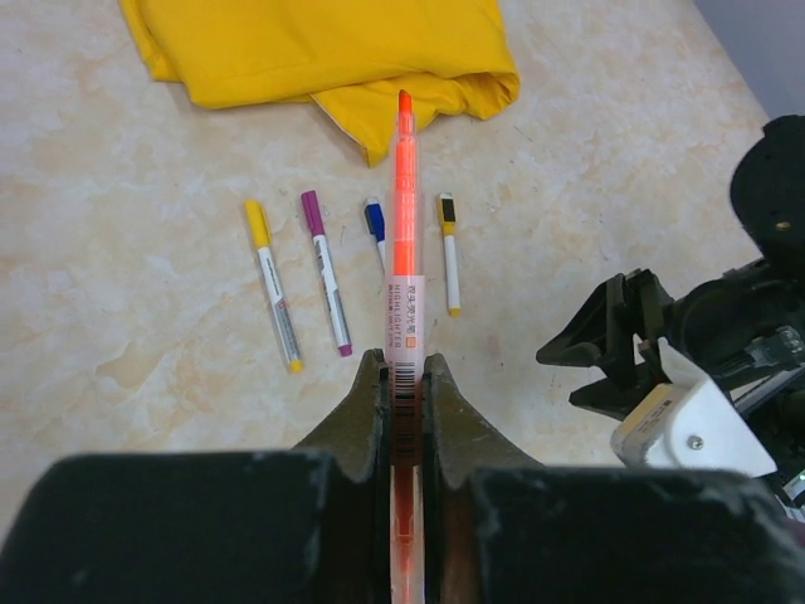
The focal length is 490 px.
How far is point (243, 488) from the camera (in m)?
0.034
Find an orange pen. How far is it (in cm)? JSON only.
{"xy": [404, 229], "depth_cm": 11.8}
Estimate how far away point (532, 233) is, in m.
0.468
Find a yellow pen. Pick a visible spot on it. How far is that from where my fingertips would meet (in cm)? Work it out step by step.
Where the fingertips would meet: at (412, 366), depth ≈ 14.9 cm
Yellow pen: at (260, 235), depth ≈ 38.2 cm
Forward = object depth - fingertip depth = 38.2 - 14.9 = 23.3 cm
Right of the fingertips ≈ -11.6 cm
Down from the fingertips ≈ -7.1 cm
Distance = √(forward² + right² + down²) = √(23.3² + (-11.6)² + (-7.1)²) = 27.0 cm
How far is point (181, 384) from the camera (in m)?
0.344
